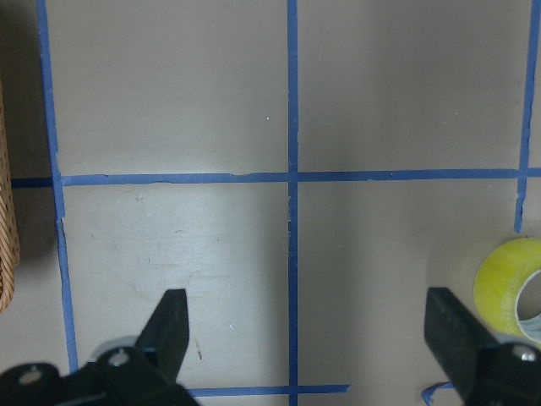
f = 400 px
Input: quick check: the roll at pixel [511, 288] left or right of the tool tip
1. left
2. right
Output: 2
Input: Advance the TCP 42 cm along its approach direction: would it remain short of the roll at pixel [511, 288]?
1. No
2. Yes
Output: 1
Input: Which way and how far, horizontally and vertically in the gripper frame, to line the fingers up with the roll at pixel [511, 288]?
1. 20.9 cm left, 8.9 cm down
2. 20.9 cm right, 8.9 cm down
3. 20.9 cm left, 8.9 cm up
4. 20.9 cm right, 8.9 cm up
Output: 2
